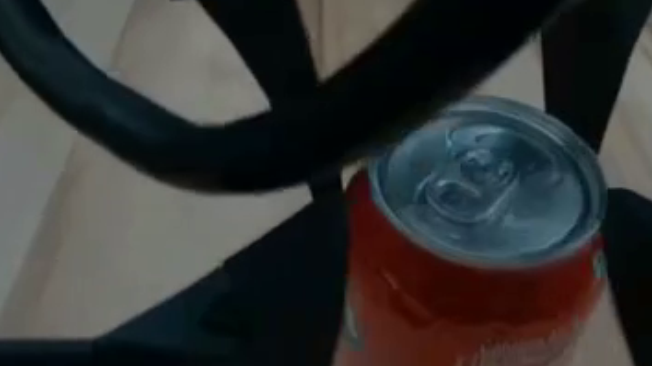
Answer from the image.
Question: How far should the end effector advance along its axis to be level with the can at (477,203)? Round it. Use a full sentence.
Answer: In the gripper's forward direction, the gap from the tips to the can at (477,203) measures 2 centimeters.

